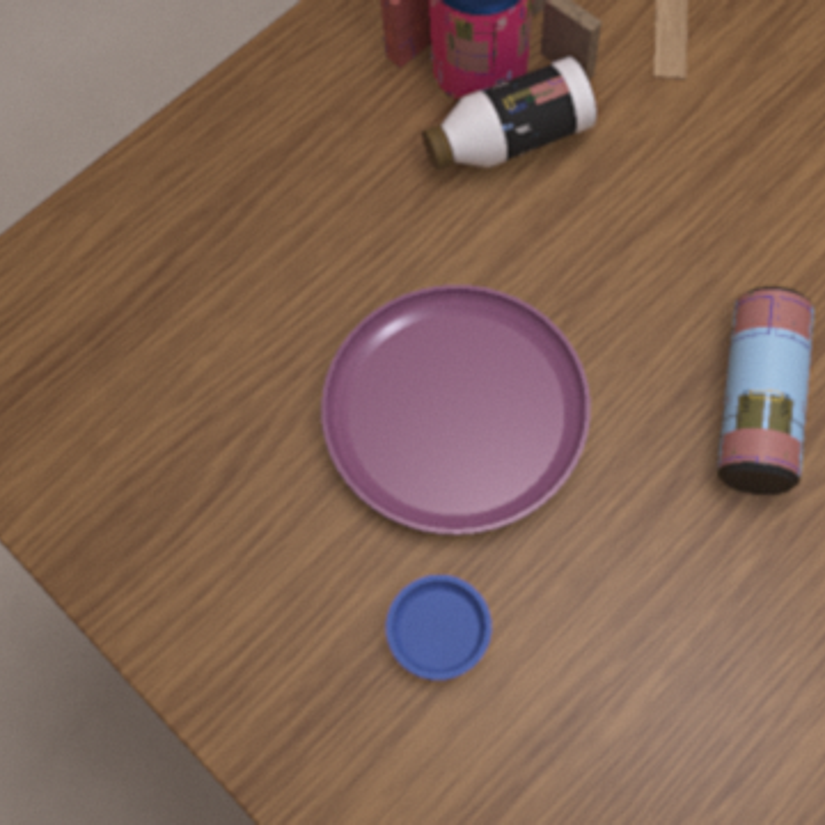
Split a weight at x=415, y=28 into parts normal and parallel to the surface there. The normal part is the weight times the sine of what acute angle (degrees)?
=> 0
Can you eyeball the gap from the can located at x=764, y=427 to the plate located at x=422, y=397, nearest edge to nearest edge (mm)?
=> 87
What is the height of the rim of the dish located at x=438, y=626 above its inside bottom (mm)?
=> 9
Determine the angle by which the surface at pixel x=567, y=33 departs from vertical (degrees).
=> 0
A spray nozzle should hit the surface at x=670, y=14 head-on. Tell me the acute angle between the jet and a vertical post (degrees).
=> 0
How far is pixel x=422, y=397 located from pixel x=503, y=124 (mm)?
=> 206
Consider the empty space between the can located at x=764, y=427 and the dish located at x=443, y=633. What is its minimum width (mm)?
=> 174
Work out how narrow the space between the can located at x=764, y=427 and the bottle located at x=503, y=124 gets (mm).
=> 175
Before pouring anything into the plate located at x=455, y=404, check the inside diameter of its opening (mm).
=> 176
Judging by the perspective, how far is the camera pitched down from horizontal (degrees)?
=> 68
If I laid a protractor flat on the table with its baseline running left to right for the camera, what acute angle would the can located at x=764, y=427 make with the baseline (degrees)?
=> 79
